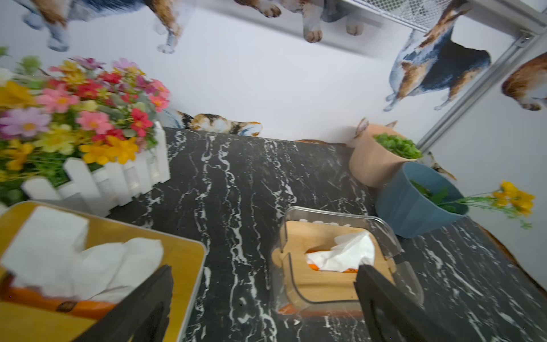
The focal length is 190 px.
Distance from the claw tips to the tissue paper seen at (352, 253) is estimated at 21.4 cm.
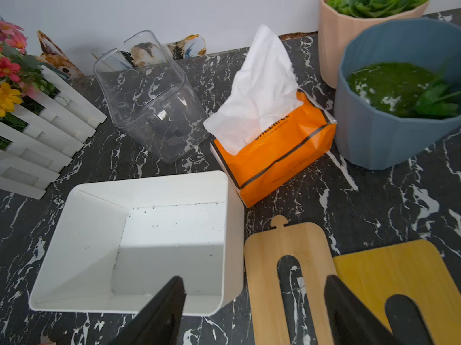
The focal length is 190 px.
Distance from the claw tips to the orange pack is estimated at 18.1 cm.
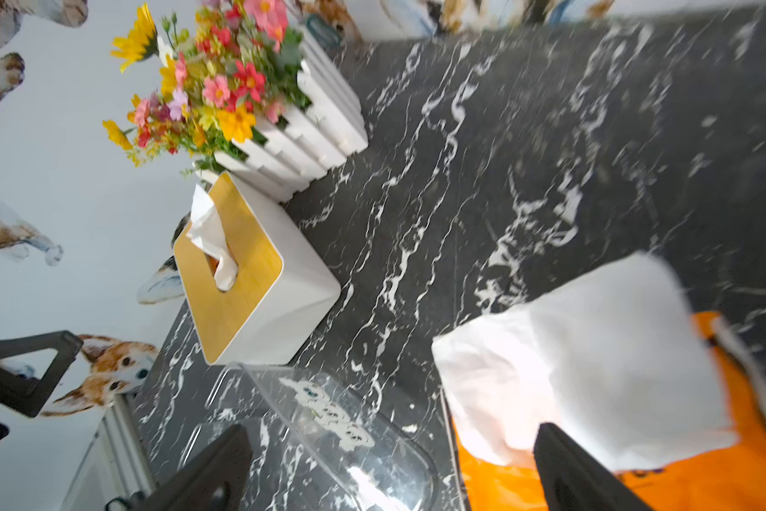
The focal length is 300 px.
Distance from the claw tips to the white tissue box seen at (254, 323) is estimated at 24.1 cm.
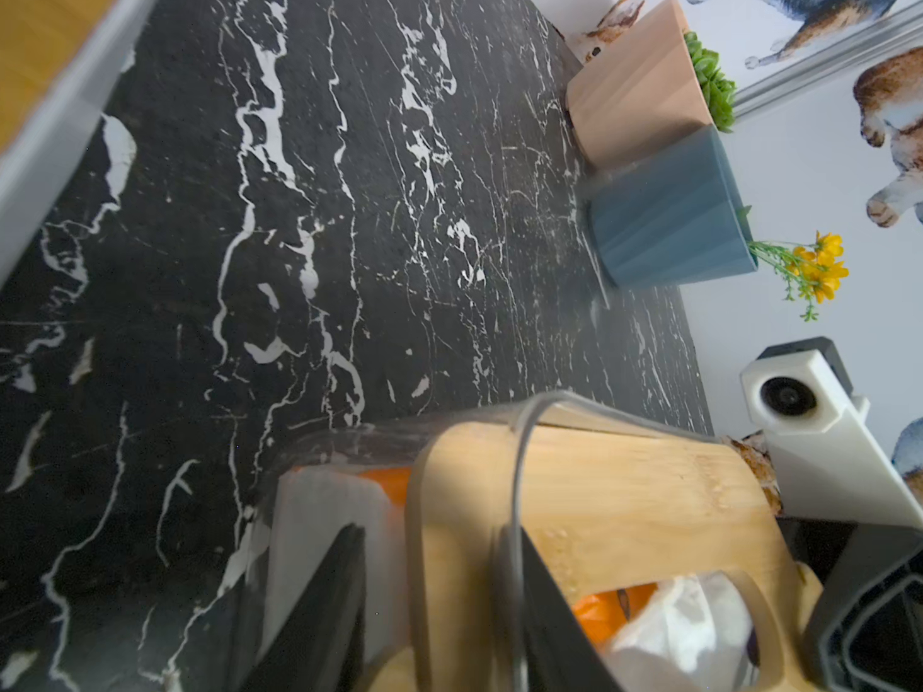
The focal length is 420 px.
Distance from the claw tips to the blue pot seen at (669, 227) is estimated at 37.5 cm.
